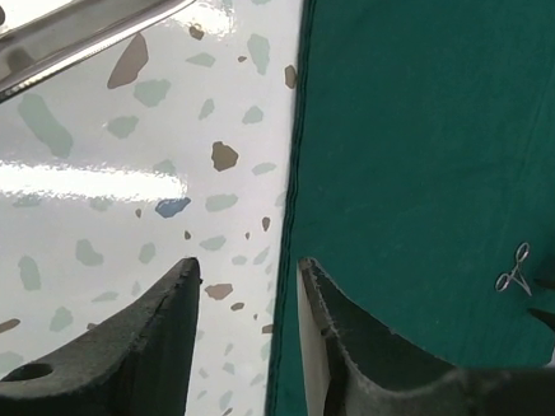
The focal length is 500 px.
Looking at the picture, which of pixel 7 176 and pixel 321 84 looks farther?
pixel 321 84

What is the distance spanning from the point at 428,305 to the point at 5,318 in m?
0.372

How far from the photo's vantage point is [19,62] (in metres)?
0.168

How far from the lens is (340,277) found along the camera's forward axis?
0.374 meters

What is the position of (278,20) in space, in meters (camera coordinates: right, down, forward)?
(0.000, -0.097, 0.252)

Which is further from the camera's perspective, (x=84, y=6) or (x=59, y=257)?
(x=59, y=257)

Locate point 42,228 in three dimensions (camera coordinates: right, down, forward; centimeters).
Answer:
(-10.6, 0.9, 22.4)

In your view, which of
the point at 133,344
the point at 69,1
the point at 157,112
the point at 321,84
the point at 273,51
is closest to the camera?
the point at 133,344

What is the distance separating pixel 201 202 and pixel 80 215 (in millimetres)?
65

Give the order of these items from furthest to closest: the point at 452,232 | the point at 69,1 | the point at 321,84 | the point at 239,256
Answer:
1. the point at 452,232
2. the point at 239,256
3. the point at 321,84
4. the point at 69,1

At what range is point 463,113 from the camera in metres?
0.386

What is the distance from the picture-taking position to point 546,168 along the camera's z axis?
1.715ft

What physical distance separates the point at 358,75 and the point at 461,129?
13.6 cm

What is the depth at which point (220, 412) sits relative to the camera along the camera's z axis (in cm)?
35.8

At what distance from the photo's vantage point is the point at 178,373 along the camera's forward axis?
0.110 metres

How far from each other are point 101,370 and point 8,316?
189 millimetres

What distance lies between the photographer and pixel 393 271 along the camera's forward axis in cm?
41.8

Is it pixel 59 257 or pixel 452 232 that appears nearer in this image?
pixel 59 257

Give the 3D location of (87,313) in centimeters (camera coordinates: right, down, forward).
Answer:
(-9.8, 5.4, 25.6)

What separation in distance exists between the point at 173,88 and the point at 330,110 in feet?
0.337

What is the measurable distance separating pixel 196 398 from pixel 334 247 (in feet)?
0.452

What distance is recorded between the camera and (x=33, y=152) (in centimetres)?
20.7

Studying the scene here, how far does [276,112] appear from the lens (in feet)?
0.907
